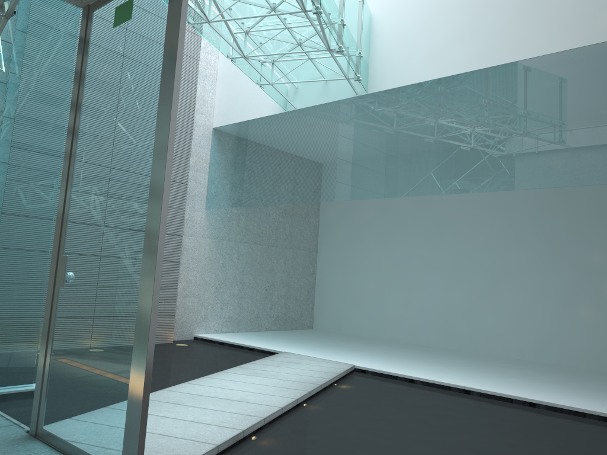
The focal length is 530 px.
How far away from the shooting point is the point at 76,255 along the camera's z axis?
2.32 meters

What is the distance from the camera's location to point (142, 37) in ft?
7.25

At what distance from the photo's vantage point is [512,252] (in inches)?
251

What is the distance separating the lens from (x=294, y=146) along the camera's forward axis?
584 cm

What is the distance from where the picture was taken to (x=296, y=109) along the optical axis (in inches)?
232

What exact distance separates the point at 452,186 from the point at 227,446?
295 centimetres

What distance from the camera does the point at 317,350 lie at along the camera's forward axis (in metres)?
5.78

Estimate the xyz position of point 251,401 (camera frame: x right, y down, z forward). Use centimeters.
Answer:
(-32, 118, 322)

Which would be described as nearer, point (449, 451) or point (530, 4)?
point (449, 451)

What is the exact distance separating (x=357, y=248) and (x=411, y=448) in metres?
5.23

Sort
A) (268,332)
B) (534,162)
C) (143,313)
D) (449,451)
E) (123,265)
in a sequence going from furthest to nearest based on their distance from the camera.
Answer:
(268,332) → (534,162) → (449,451) → (123,265) → (143,313)

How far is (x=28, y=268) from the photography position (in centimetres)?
265

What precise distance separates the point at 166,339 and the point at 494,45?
4559mm

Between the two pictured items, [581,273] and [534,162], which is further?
[581,273]

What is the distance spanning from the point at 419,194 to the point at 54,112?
10.2 feet

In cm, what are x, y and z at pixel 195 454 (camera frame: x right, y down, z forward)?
(-46, 104, 224)

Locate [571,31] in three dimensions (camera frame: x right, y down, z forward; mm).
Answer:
(2070, -1371, 4054)

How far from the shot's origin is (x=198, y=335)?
21.2 ft

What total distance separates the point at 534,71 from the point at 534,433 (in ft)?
8.88

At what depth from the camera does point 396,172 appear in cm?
492

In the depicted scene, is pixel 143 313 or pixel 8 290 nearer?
pixel 143 313

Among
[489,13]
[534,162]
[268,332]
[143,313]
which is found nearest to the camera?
[143,313]

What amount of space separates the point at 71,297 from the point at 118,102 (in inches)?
34.5
